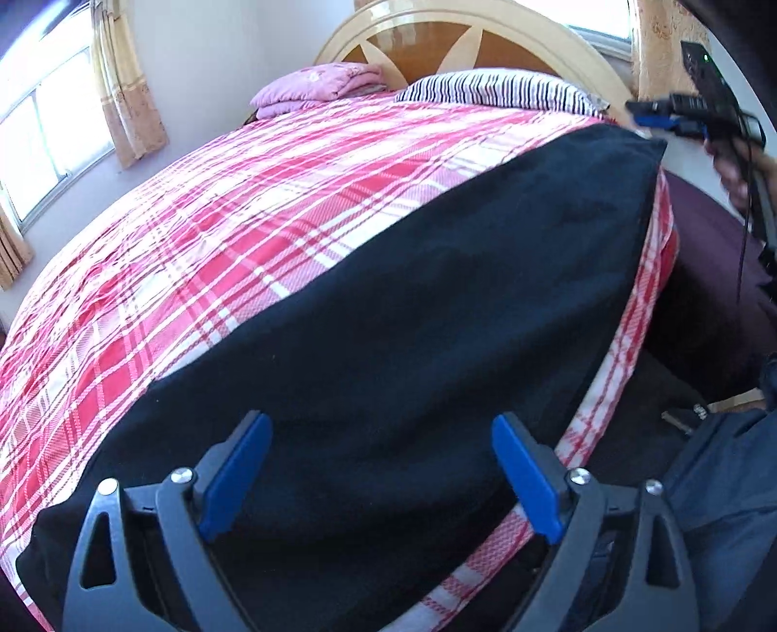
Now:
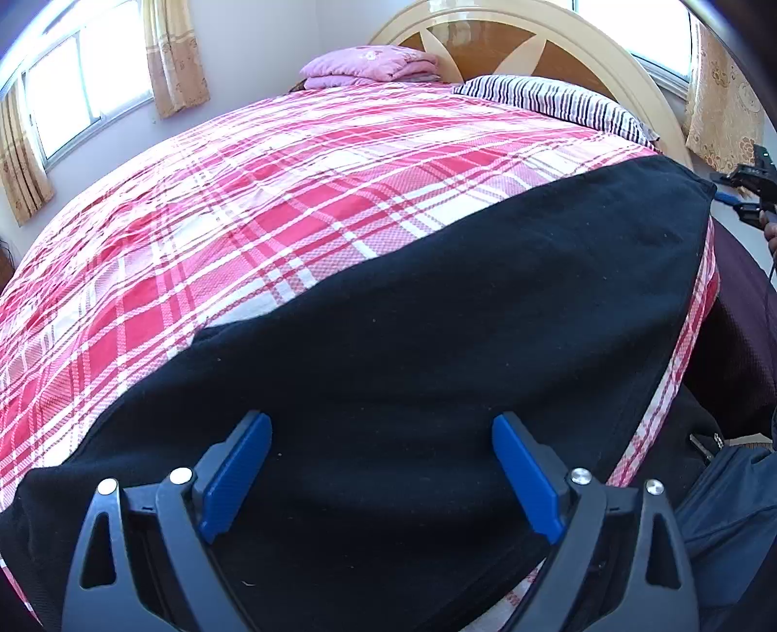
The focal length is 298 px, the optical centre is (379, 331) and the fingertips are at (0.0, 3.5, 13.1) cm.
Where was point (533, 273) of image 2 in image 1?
[431, 285]
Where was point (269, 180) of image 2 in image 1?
[212, 229]
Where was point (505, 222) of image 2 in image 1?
[409, 237]
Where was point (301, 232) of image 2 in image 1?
[231, 281]
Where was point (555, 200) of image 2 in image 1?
[469, 200]
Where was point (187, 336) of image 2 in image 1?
[147, 387]
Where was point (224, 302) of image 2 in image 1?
[172, 355]
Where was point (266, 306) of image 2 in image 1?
[203, 354]
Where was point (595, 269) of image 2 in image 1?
[509, 266]
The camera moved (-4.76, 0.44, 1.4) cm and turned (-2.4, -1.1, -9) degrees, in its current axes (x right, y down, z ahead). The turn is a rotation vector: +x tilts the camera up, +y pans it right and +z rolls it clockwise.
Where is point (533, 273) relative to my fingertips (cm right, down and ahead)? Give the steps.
Same point in image 1: (431, 285)
Lens distortion: too large to triangulate
Depth by eye ≈ 14.1 cm
Right of the camera ≈ 8.2 cm
Down from the camera ≈ -3.1 cm
Offset = (right, down, depth) - fingertips = (8.2, -3.1, 14.1) - (0.0, 3.5, 13.1) = (8.2, -6.6, 1.0) cm
Between the fingers? no
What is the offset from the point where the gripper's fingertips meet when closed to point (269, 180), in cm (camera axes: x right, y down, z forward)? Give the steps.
Same point in image 1: (212, 229)
Lens distortion: too large to triangulate
Depth by eye ≈ 26.6 cm
Right of the camera ≈ -11.5 cm
Down from the camera ≈ -15.7 cm
Offset = (right, down, depth) - fingertips = (-11.5, -15.7, 26.6) - (0.0, 3.5, 13.1) = (-11.5, -19.2, 13.5) cm
Between the fingers? no
